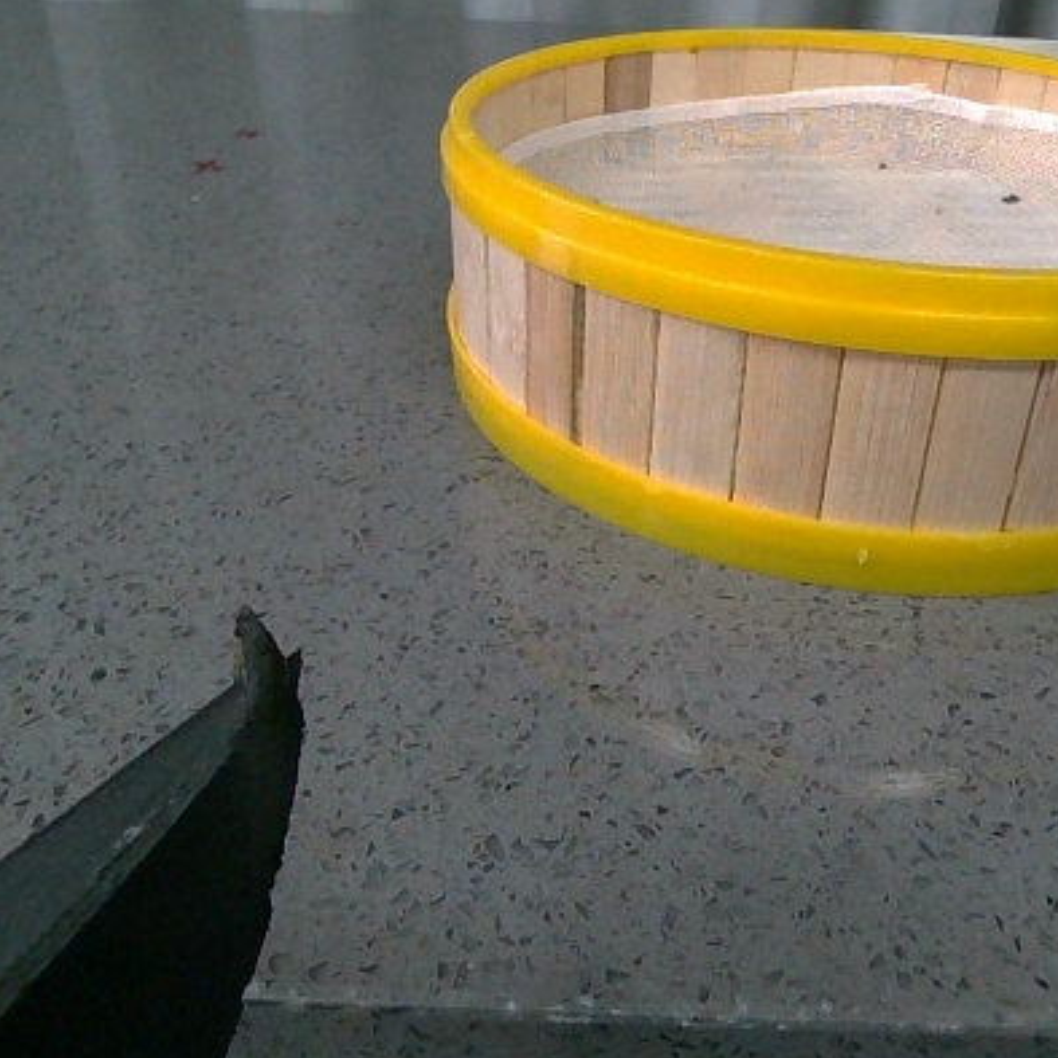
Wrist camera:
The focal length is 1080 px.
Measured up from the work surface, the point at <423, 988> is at 0.0 in.
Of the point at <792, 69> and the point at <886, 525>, the point at <886, 525> is lower.
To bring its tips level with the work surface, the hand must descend 2.3 in.
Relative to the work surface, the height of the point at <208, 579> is 0.0 in.
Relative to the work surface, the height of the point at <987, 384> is 1.9 in.
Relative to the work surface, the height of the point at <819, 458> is 1.2 in.
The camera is 5.2 in above the work surface.
